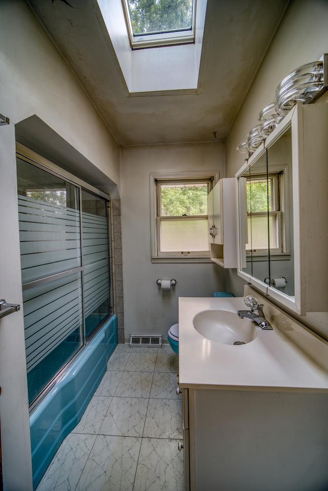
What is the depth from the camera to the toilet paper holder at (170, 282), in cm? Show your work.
Edges: (156, 282), (176, 282)
Actual span across the line of sight ≈ 24.7 cm
Span in the image = 176 − 156 = 20 px
Focal length ≈ 170 px
Depth = focal length × actual span / span in the image = 170 × 24.7 / 20 = 209.9 cm
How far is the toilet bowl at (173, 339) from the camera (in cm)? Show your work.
Edges: (176, 323), (176, 354)
Actual span across the line of sight ≈ 29.2 cm
Span in the image = 354 − 323 = 31 px
Depth = focal length × actual span / span in the image = 170 × 29.2 / 31 = 160.1 cm
